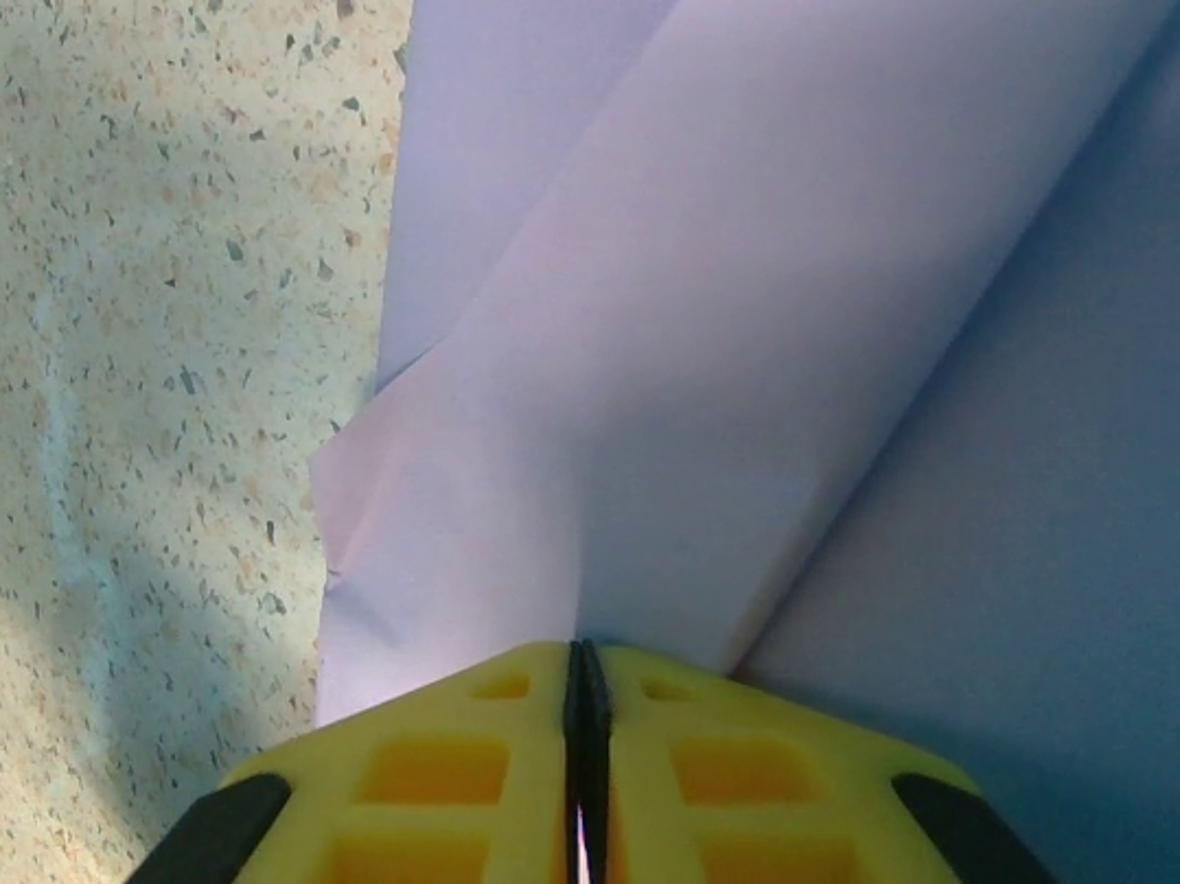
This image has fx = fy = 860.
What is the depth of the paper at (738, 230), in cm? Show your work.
Physical size ≈ 3.8 cm
Edge pixels: (596, 118), (922, 375)
Size in pixels = √((922 − 596)² + (375 − 118)²) = 415 px
Distance = focal length × physical size / size in pixels = 860 × 3.8 / 415 = 7.9 cm
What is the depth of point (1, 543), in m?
0.203
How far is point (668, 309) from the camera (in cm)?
7.8
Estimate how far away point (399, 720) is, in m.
0.072
